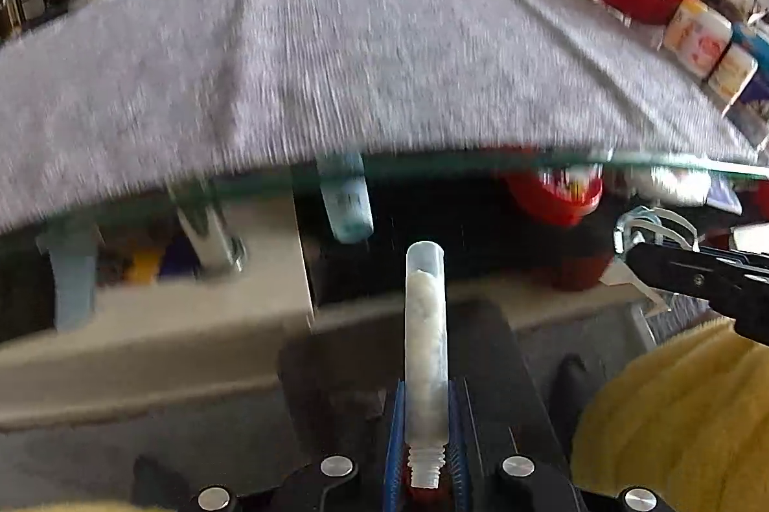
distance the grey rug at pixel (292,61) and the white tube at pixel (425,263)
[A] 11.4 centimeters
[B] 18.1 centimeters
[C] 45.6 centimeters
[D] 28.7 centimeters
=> B
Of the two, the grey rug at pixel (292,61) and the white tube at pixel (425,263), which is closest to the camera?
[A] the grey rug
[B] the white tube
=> B
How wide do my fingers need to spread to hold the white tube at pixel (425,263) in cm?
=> 1.4 centimeters
